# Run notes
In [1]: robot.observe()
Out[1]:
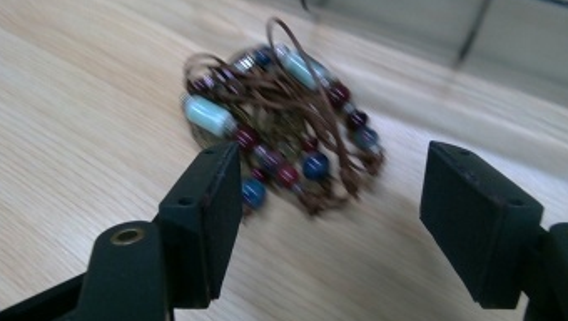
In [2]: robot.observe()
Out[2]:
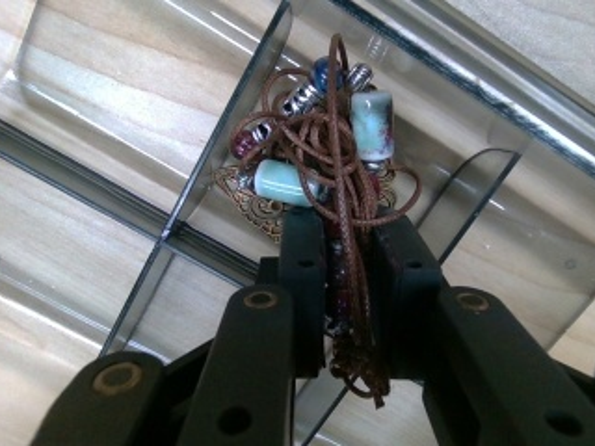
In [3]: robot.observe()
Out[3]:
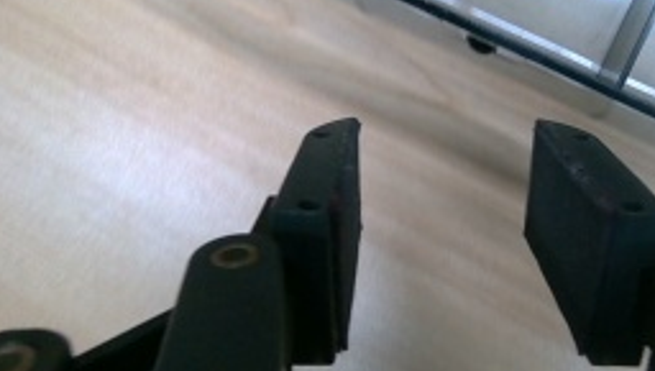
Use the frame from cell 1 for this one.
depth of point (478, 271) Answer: around 0.071 m
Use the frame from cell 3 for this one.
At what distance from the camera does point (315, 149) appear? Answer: around 0.094 m
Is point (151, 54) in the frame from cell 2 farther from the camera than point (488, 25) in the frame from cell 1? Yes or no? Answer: no
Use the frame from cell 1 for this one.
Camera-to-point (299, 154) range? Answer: around 0.126 m
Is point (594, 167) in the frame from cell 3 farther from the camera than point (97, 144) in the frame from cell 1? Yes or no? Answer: no
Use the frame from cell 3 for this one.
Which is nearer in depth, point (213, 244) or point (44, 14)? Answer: point (213, 244)
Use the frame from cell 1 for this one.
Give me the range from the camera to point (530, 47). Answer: around 0.126 m
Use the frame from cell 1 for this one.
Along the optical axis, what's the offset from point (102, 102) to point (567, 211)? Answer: around -0.045 m
